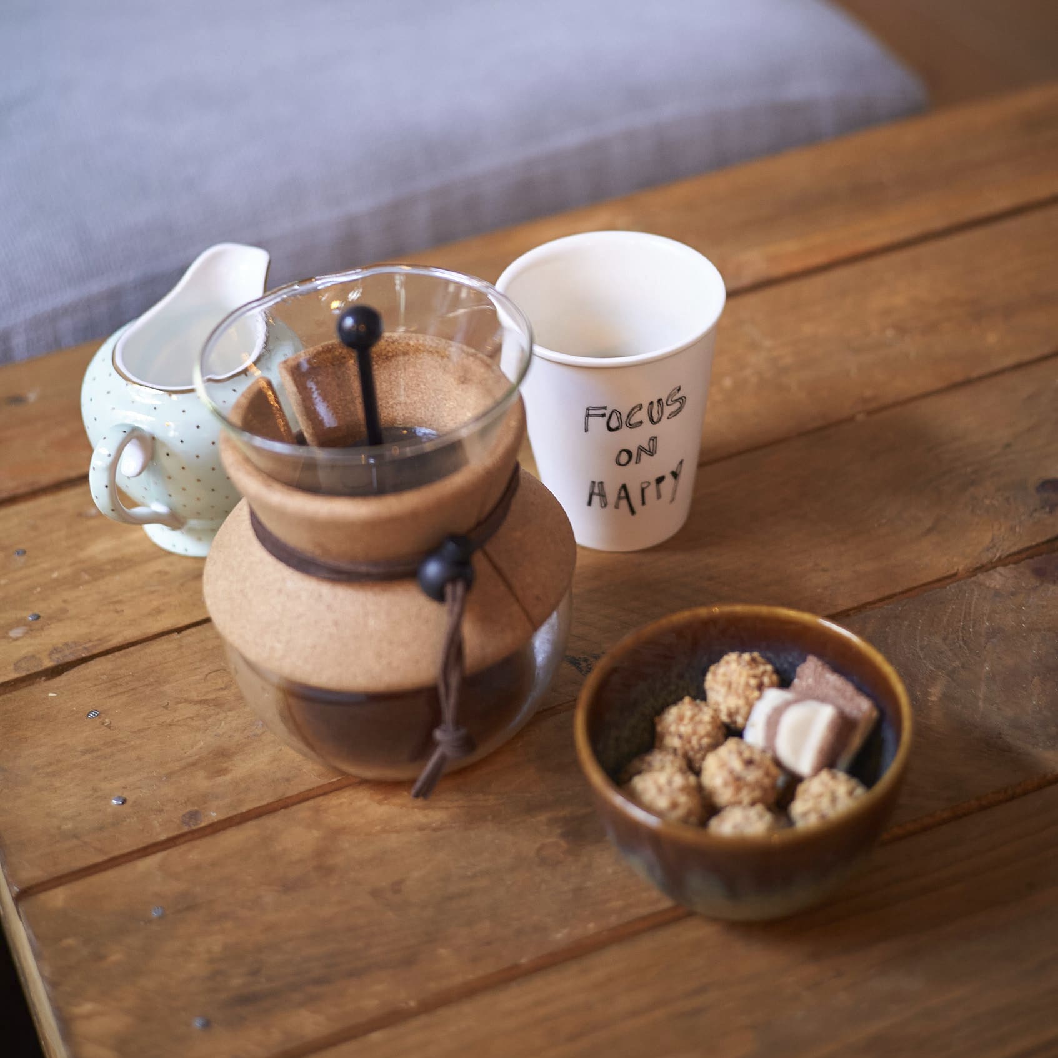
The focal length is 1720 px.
What would you say the width of the brown glazed bowl is?
0.11 meters wide.
How far should the jaws open to grab the glass coffee pot?
Something like 0.12 meters.
Set the gripper width for the white ceramic cup: how wide is it?
0.08 meters wide.
Would a ruler show the chocolate truffle ball at column 737, row 685 as wider than 0.051 meters? True or false?
false
Depth to the chocolate truffle ball at column 737, row 685, please.
The camera is 0.60 meters from the chocolate truffle ball at column 737, row 685.
Now determine: the glass coffee pot or the white ceramic cup, which is farther from the camera?
My answer is the white ceramic cup.
